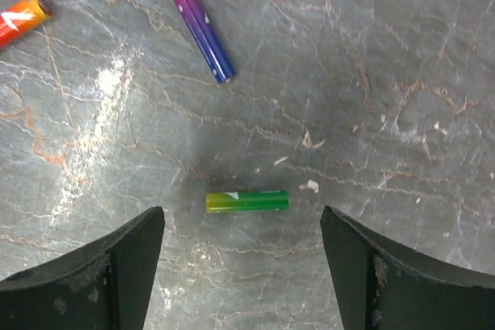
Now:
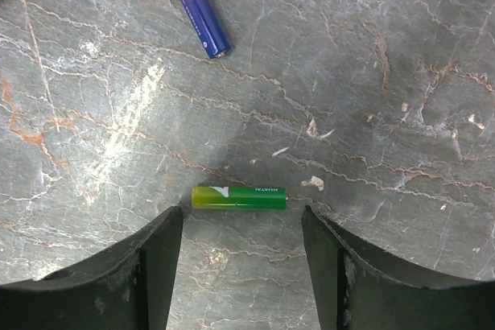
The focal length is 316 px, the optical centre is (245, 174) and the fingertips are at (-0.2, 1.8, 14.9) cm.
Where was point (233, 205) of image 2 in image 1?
[243, 207]
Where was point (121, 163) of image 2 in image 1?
[138, 178]
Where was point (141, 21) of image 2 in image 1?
[155, 52]
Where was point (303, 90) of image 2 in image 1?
[298, 107]
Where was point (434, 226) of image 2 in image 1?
[411, 217]
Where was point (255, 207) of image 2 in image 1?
[262, 209]
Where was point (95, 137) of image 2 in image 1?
[114, 155]
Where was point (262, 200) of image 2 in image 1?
[268, 203]
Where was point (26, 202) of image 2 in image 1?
[48, 218]
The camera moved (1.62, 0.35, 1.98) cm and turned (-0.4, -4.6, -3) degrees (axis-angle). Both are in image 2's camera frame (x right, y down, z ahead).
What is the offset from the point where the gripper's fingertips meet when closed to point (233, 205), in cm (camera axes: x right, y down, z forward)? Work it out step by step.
Same point in image 1: (243, 207)
Lens distortion: small
Corrected for the turn = (243, 207) rotated by (0.4, 4.6, 3) degrees = (267, 205)
Shift in x = 267 − 233 = 34 px
Pixels from centre = 267 − 245 = 22 px
Depth = (focal length × move right − pixels from centre × move ahead) ÷ shift = (316 × 1.62 − 22 × 1.98) ÷ 34 = (511.92 − 43.56) ÷ 34 = 468.36 ÷ 34 = 13.8 cm
Right of the camera = (x − centre x) × depth ÷ focal length = (233 − 245) × 13.8 ÷ 316 = -0.5 cm
Down from the camera = (y − centre y) × depth ÷ focal length = (205 − 174) × 13.8 ÷ 316 = 1.4 cm
Offset = (right, down, depth) − fingertips = (-0.5, 1.4, 13.8) − (-0.2, 1.8, 14.9) = (-0.3, -0.4, -1.1) cm
Is that point where the fingertips would close? maybe
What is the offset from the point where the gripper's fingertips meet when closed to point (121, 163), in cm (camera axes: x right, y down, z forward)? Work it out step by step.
Same point in image 1: (138, 178)
Lens distortion: small
Corrected for the turn = (138, 178) rotated by (0.4, 4.6, 3) degrees = (166, 171)
Shift in x = 166 − 121 = 45 px
Pixels from centre = 166 − 245 = -79 px
Depth = (focal length × move right − pixels from centre × move ahead) ÷ shift = (316 × 1.62 − (-79) × 1.98) ÷ 45 = (511.92 − (-156.42)) ÷ 45 = 668.34 ÷ 45 = 14.9 cm
Right of the camera = (x − centre x) × depth ÷ focal length = (121 − 245) × 14.9 ÷ 316 = -5.8 cm
Down from the camera = (y − centre y) × depth ÷ focal length = (163 − 174) × 14.9 ÷ 316 = -0.5 cm
Offset = (right, down, depth) − fingertips = (-5.8, -0.5, 14.9) − (-0.2, 1.8, 14.9) = (-5.6, -2.3, 0.0) cm
Is that point where the fingertips would close? no
